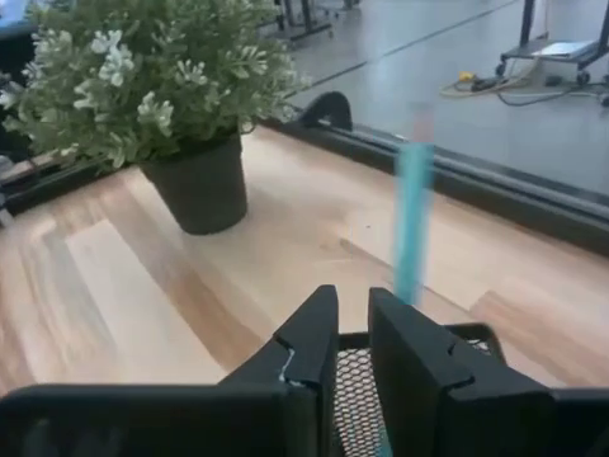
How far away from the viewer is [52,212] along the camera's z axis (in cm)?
45.6

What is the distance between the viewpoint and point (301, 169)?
43.6cm

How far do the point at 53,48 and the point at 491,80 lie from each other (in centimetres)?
293.3

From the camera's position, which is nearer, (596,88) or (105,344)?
(105,344)

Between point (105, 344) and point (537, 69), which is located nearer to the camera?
point (105, 344)

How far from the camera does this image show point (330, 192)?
0.388 metres

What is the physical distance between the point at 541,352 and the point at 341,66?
3.567 meters

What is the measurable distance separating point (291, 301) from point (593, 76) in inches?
115.81

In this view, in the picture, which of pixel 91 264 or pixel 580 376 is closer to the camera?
pixel 580 376

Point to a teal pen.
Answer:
[411, 210]

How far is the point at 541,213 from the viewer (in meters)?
0.297

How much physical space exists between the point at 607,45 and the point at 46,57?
3166 millimetres

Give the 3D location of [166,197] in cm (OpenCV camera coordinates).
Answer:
(-11.3, -2.6, 34.1)

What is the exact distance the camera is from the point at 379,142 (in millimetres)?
424

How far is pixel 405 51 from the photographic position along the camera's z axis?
3.608 meters

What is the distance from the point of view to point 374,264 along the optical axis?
0.976 ft

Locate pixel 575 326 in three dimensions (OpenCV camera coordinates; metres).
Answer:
(0.152, 0.055, 0.226)

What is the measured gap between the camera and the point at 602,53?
2477mm
